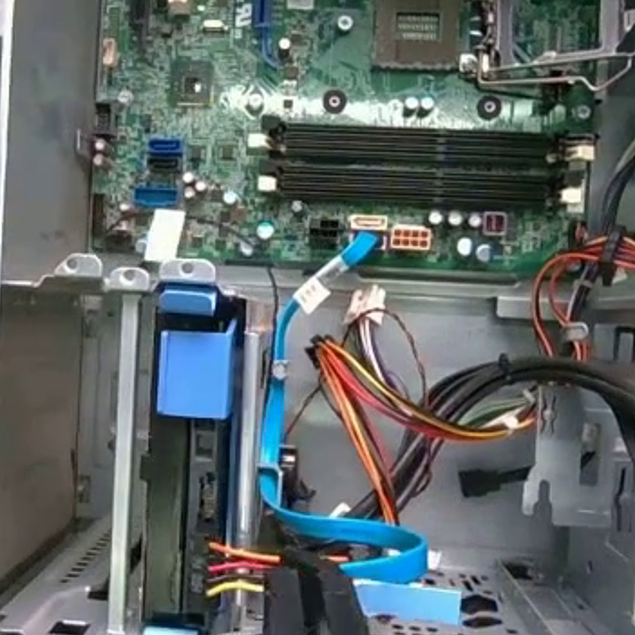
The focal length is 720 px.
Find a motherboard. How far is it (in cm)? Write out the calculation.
Pixel: (337, 58)
Opposite edges: (100, 79), (614, 79)
Span in the image = 614 - 100 = 514 px
Real span: about 24.9 cm
Distance = focal length * real span / span in the image = 720 * 24.9 / 514 = 34.9 cm
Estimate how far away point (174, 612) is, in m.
0.226
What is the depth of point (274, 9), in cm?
35.9
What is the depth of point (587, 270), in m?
0.334
